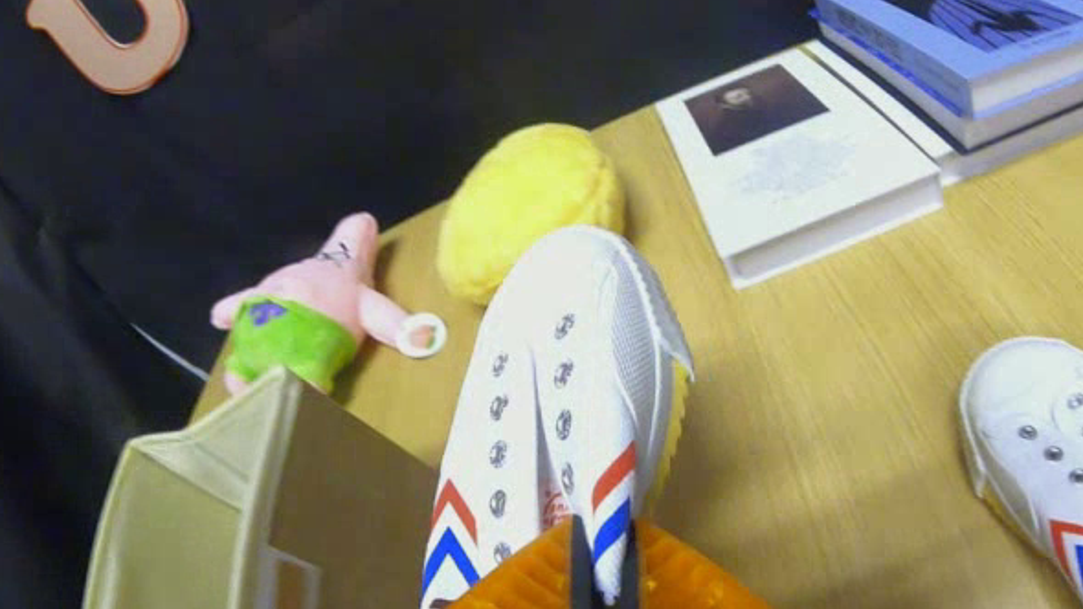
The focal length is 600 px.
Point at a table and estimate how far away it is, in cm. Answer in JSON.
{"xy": [885, 323], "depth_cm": 33.8}
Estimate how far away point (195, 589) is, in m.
0.281
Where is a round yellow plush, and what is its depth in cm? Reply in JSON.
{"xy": [527, 206], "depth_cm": 44.1}
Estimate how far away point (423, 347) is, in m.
0.528
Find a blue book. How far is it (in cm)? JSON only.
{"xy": [970, 30], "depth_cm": 34.7}
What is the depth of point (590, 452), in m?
0.139
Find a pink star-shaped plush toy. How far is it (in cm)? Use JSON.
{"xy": [316, 312], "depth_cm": 51.3}
